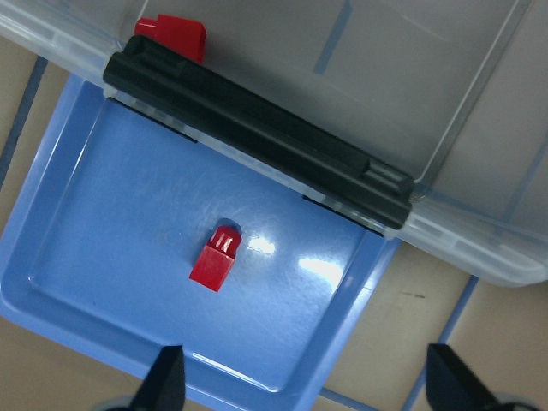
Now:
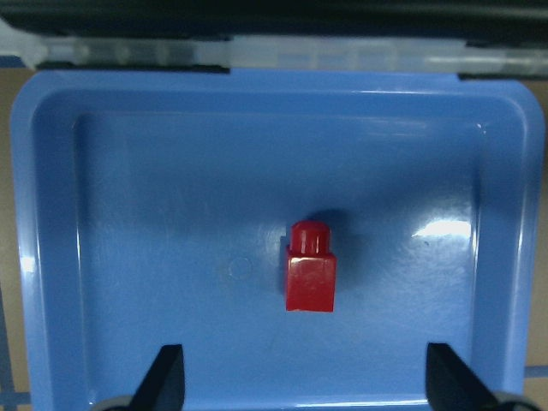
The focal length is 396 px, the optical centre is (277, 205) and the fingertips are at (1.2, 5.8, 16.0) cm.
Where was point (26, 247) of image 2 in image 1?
[41, 153]
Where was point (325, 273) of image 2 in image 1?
[224, 265]
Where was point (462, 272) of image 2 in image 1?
[316, 308]
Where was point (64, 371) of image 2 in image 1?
[24, 247]
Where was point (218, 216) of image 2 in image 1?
[175, 197]
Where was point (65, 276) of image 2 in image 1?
[56, 186]
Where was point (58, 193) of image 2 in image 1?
[78, 130]
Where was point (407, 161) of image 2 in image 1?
[312, 220]
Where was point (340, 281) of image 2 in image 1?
[233, 276]
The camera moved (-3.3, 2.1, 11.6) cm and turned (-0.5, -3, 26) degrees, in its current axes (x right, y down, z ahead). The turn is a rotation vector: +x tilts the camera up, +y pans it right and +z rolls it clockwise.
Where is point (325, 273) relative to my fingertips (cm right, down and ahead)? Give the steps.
Same point in image 1: (224, 265)
Lens distortion: small
Corrected for the turn = (224, 265) rotated by (0.5, 3, -26) degrees = (275, 274)
Parallax in x = 275 − 325 = -50 px
Pixels from centre = 275 − 277 = -2 px
Depth = (focal length × move right − pixels from centre × move ahead) ÷ parallax = (396 × (-3.3) − (-2) × 11.6) ÷ (-50) = (-1306.8 − (-23.2)) ÷ (-50) = -1283.6 ÷ (-50) = 25.7 cm
Right of the camera = (x − centre x) × depth ÷ focal length = (325 − 277) × 25.7 ÷ 396 = 3.1 cm
Down from the camera = (y − centre y) × depth ÷ focal length = (273 − 205) × 25.7 ÷ 396 = 4.4 cm
Offset = (right, down, depth) − fingertips = (3.1, 4.4, 25.7) − (1.2, 5.8, 16.0) = (1.9, -1.4, 9.7) cm
Is that point where the fingertips would close? no
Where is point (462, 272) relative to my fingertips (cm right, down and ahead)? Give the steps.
Same point in image 1: (316, 308)
Lens distortion: small
Corrected for the turn = (316, 308) rotated by (0.5, 3, -26) degrees = (377, 273)
Parallax in x = 377 − 462 = -85 px
Pixels from centre = 377 − 277 = 100 px
Depth = (focal length × move right − pixels from centre × move ahead) ÷ parallax = (396 × (-3.3) − 100 × 11.6) ÷ (-85) = (-1306.8 − 1160) ÷ (-85) = -2466.8 ÷ (-85) = 29.0 cm
Right of the camera = (x − centre x) × depth ÷ focal length = (462 − 277) × 29.0 ÷ 396 = 13.5 cm
Down from the camera = (y − centre y) × depth ÷ focal length = (272 − 205) × 29.0 ÷ 396 = 4.9 cm
Offset = (right, down, depth) − fingertips = (13.5, 4.9, 29.0) − (1.2, 5.8, 16.0) = (12.3, -0.9, 13.0) cm
Is that point where the fingertips would close? no
